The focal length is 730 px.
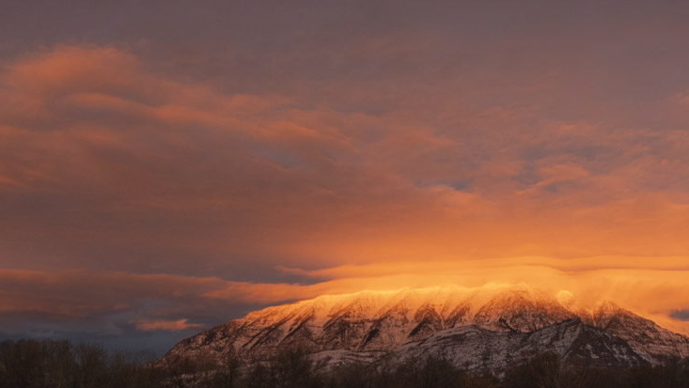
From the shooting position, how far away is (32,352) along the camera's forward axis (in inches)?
3061

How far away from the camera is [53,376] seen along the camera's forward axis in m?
74.5

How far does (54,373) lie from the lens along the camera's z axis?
2947 inches

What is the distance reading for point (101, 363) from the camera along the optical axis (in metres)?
80.1

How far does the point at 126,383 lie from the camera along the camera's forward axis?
79551 millimetres

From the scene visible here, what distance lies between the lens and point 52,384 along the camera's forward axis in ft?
244
